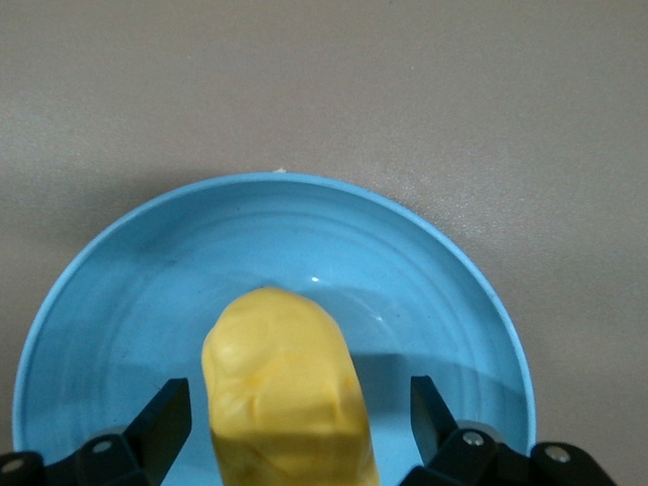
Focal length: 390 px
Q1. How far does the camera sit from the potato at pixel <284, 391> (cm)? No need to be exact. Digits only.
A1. 11

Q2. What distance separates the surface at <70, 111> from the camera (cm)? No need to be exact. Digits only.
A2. 16

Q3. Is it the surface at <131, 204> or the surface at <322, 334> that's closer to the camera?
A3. surface at <322, 334>

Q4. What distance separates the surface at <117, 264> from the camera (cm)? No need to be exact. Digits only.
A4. 15

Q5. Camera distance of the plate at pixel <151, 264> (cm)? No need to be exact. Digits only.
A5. 15

